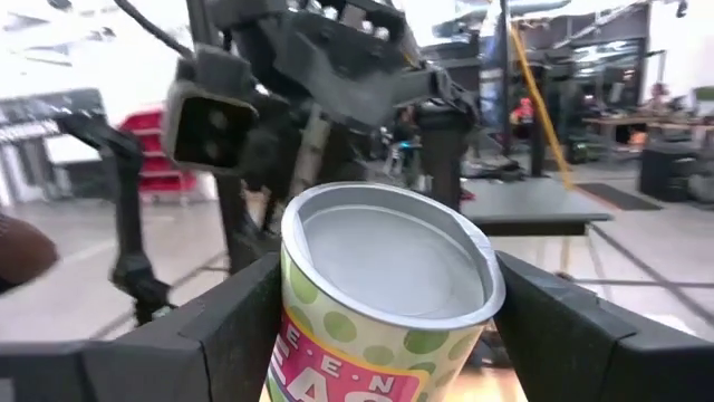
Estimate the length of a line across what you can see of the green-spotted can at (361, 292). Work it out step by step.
Real size ≈ 5.7 cm
Edge pixels: (282, 292), (505, 292)
Apparent size = 505 − 282 = 223 px
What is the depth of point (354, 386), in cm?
9.6
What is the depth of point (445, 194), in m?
0.537
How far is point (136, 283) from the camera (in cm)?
68.5
